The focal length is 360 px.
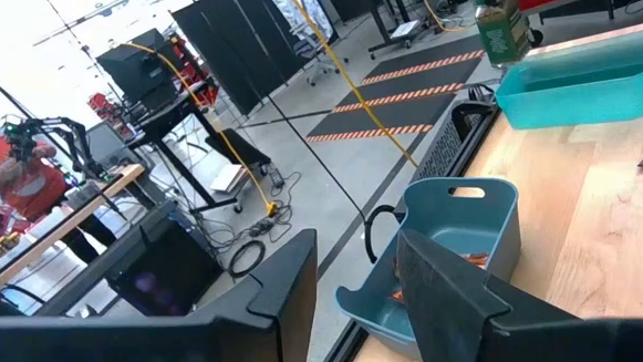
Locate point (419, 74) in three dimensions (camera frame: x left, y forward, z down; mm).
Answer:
(-941, 3414, -1015)

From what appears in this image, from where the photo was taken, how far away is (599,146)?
0.453 meters

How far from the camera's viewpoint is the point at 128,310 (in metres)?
2.413

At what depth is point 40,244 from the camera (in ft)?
6.547

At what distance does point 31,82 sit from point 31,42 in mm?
419

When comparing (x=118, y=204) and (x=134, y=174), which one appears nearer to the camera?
(x=134, y=174)

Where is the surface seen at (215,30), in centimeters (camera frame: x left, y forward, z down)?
(153.0, 517.8, -216.7)

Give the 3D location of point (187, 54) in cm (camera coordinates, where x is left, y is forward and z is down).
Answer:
(110.3, 296.3, -103.9)

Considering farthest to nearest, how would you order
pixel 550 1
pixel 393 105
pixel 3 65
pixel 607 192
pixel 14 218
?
1. pixel 3 65
2. pixel 393 105
3. pixel 14 218
4. pixel 550 1
5. pixel 607 192

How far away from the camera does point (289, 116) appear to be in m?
4.600

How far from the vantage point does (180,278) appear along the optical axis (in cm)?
226.1

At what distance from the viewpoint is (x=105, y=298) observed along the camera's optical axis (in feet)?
8.324

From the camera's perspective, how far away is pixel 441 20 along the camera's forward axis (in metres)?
4.325

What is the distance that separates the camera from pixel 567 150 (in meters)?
0.476

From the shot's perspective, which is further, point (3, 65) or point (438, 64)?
point (3, 65)

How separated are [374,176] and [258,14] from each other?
435.3 cm

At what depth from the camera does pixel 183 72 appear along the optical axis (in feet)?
9.548

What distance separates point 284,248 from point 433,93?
3093 mm

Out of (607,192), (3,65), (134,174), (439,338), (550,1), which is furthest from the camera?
(3,65)

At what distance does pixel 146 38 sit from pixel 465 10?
11.491 feet

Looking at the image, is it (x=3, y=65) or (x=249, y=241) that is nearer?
(x=249, y=241)

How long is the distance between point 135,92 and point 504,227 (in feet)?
9.223

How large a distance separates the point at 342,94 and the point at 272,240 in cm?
228.9
